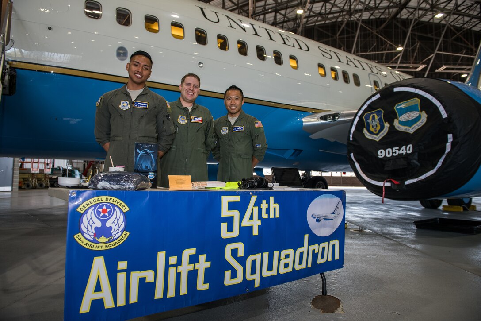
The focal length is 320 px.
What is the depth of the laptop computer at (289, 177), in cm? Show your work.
Edges: (272, 179), (302, 180)
True size ≈ 30.6 cm
Apparent size = √((302 - 272)² + (180 - 179)²) = 30 px
Distance = focal length · true size / apparent size = 320 · 30.6 / 30 = 326.4 cm
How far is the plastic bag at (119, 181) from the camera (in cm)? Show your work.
Edges: (88, 181), (151, 183)
True size ≈ 27.9 cm
Apparent size = √((151 - 88)² + (183 - 181)²) = 63 px
Distance = focal length · true size / apparent size = 320 · 27.9 / 63 = 141.7 cm
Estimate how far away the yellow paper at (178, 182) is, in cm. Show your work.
Edges: (168, 183), (191, 182)
True size ≈ 12.7 cm
Apparent size = √((191 - 168)² + (183 - 182)²) = 23 px
Distance = focal length · true size / apparent size = 320 · 12.7 / 23 = 176.7 cm
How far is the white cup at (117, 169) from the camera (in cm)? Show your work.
Edges: (108, 169), (124, 169)
True size ≈ 8.2 cm
Apparent size = 124 - 108 = 16 px
Distance = focal length · true size / apparent size = 320 · 8.2 / 16 = 164.0 cm
